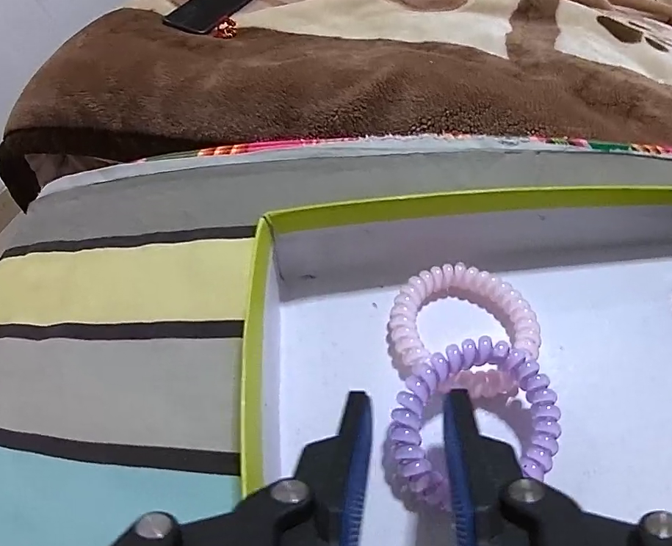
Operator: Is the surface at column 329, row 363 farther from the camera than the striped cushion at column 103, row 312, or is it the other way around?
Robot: The striped cushion at column 103, row 312
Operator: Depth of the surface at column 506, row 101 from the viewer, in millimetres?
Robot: 361 mm
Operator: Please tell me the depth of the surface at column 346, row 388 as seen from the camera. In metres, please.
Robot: 0.147 m
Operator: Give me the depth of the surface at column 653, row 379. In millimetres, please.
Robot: 132 mm
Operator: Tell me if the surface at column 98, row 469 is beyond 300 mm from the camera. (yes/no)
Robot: No
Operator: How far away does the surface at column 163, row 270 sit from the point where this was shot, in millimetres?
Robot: 190 mm
